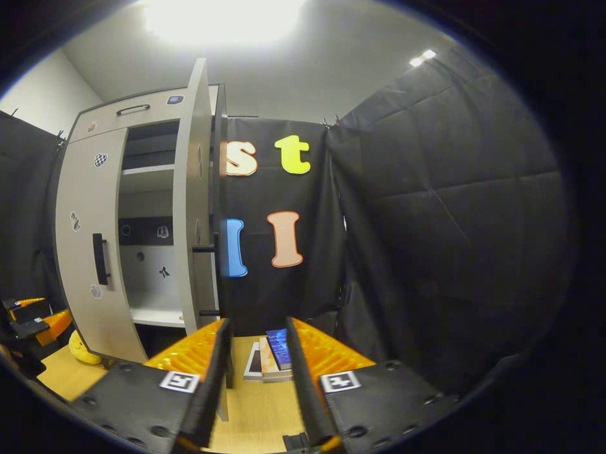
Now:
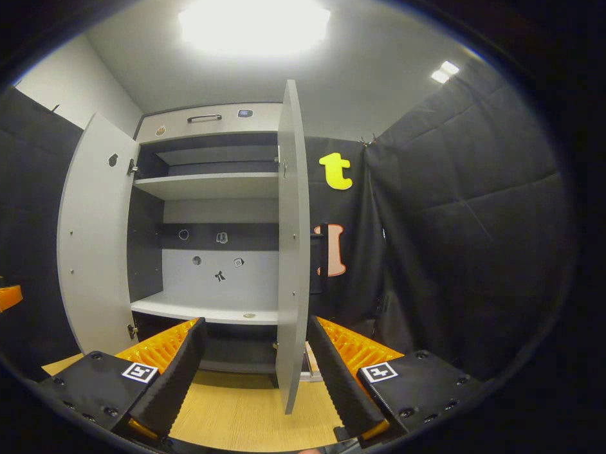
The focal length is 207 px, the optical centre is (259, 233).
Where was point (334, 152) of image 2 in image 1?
[292, 134]
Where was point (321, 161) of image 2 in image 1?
[277, 144]
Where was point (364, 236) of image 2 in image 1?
[323, 224]
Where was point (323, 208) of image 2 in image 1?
[279, 194]
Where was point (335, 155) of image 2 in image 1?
[293, 137]
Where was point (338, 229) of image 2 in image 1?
[293, 216]
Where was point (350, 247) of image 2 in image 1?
[309, 236]
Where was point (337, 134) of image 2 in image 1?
[298, 116]
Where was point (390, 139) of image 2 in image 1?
[353, 121]
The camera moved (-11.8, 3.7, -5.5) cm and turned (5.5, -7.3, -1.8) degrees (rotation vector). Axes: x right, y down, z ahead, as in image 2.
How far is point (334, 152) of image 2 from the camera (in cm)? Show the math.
In image 1: (292, 134)
Lens distortion: too large to triangulate
Depth ≈ 109.6 cm
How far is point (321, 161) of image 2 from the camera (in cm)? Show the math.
In image 1: (277, 144)
Lens distortion: too large to triangulate
Depth ≈ 109.6 cm
